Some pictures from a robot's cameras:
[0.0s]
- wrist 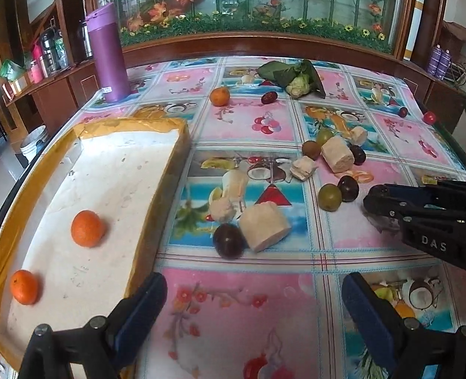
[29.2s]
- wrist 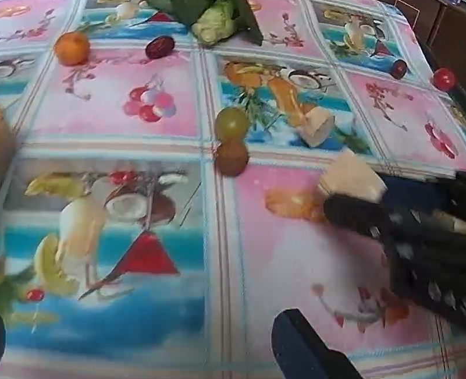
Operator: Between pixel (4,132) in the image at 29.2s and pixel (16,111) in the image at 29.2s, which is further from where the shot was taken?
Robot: pixel (16,111) in the image at 29.2s
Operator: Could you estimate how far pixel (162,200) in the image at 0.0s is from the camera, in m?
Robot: 0.190 m
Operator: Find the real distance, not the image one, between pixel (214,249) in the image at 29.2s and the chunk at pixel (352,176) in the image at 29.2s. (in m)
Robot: 0.087 m
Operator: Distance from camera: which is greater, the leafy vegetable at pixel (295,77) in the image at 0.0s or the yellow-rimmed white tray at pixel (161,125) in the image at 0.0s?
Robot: the leafy vegetable
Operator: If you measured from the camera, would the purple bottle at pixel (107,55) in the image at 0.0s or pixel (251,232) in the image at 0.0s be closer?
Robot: pixel (251,232) in the image at 0.0s
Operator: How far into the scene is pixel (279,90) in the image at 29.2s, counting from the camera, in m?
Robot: 0.310 m
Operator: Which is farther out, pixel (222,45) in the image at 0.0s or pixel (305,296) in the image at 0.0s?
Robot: pixel (222,45) in the image at 0.0s
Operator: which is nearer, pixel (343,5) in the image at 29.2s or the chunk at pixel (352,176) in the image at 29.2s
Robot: the chunk at pixel (352,176) in the image at 29.2s
